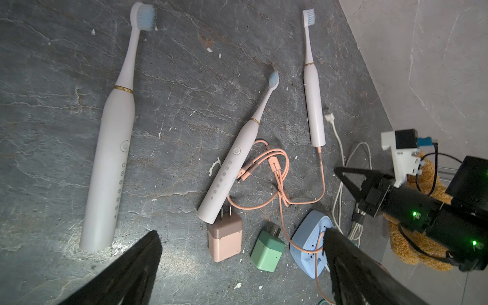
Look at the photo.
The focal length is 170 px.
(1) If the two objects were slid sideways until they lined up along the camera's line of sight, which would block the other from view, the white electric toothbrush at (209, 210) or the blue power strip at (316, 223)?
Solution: the white electric toothbrush
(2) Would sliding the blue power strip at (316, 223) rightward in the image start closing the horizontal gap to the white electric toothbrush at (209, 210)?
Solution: no
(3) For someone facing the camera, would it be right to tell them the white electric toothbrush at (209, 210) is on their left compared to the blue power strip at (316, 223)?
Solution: no
